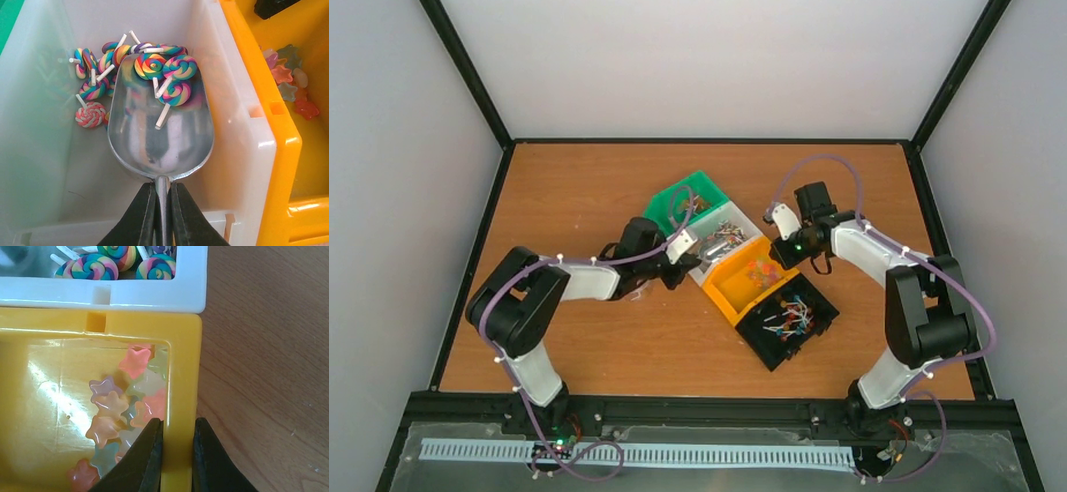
1. How far into the scene is the orange bin @ 182,366, counting from the camera? I need it in inches. Just the number.
3.1
2. The orange bin @ 182,366 — how much sideways and how much up or down to line up? I need it in inches. Just the number. Positive means right and down.
[0.0, -1.3]
